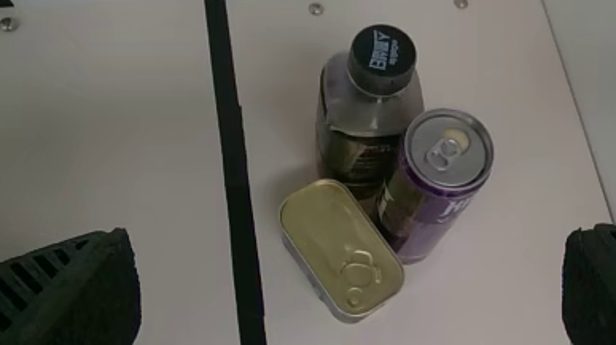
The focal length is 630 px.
Checking: how far is the long black strip seen at x=223, y=70 from the can seen at x=446, y=150?
[A] 254 mm
[B] 122 mm

A

Work out how far the can seen at x=446, y=150 is from the camera's viewpoint.
[A] 187 mm
[B] 725 mm
[C] 368 mm

C

Does the can seen at x=446, y=150 measure wider than 30 mm across?
[A] Yes
[B] No

A

Could you estimate how far the long black strip seen at x=223, y=70 is from the camera?
[A] 532 mm
[B] 338 mm

A

